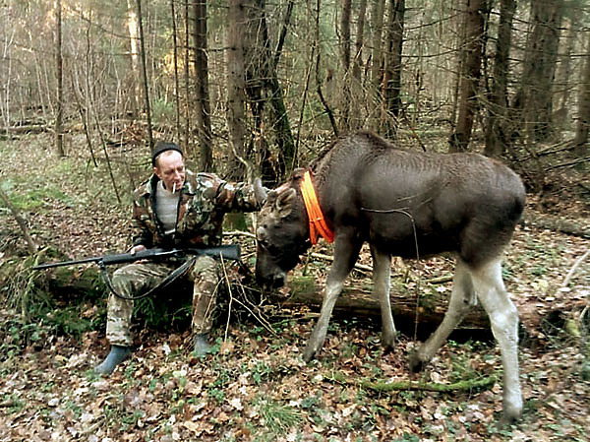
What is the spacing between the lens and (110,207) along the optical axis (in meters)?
10.8

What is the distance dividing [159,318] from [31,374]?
4.71 feet

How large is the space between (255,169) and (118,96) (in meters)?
4.43

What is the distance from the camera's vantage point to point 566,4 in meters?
10.8

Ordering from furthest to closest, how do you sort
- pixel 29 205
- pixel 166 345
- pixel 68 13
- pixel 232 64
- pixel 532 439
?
pixel 68 13 → pixel 29 205 → pixel 232 64 → pixel 166 345 → pixel 532 439

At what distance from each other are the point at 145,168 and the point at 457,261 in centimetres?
691

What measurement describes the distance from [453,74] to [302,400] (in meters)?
8.05

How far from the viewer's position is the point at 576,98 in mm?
11703

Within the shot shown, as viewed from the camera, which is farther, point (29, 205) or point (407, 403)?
point (29, 205)

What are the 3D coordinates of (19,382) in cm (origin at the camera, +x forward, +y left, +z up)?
(523, 286, -167)

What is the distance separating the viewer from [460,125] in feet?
32.9

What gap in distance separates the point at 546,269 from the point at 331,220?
13.7ft

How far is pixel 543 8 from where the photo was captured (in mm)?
11367

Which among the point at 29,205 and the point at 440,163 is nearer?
the point at 440,163

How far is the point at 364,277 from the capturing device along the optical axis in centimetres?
674

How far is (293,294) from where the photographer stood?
608 centimetres

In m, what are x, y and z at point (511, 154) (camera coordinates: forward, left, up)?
(11.51, -4.95, 1.53)

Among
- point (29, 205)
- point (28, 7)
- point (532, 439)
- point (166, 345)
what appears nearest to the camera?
point (532, 439)

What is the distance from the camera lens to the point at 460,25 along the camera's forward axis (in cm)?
1033

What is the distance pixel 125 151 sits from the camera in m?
10.4

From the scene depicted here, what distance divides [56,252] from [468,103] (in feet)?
25.6

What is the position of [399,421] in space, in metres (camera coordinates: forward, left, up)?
(4.45, -0.93, -1.77)

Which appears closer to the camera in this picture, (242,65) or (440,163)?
(440,163)
